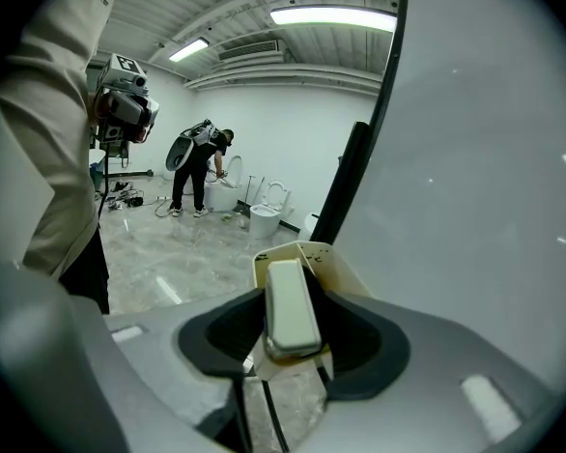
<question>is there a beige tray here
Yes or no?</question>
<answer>Yes.</answer>
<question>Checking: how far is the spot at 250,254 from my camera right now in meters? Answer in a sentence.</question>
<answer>The spot at 250,254 appears at a camera distance of 1.70 m.</answer>
